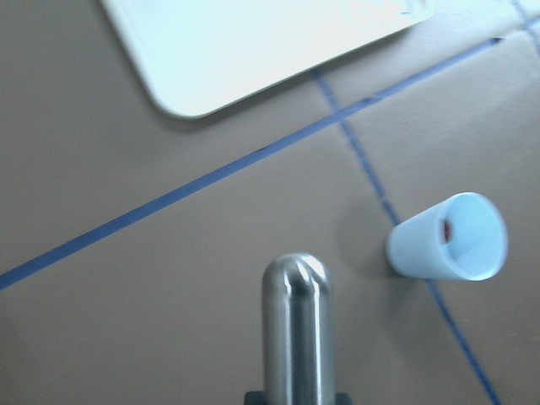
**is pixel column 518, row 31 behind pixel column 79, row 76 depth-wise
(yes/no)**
yes

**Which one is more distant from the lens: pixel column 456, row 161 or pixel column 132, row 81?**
pixel column 456, row 161

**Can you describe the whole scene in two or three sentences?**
A shiny metal rod with a rounded end rises from the bottom edge of the view, above a grey-brown surface marked with crossing blue lines. A pale blue cup with something reddish inside is on the right, and part of a white tray-like object with rounded corners is at the top. Much of the background is blurry.

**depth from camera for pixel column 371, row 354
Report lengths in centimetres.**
37.1 centimeters

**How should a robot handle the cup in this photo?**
Grip it gently around its sides and keep it steady, so that whatever is inside doesn't fall out.

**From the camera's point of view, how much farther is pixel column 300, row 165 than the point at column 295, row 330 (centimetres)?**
28.2 centimeters

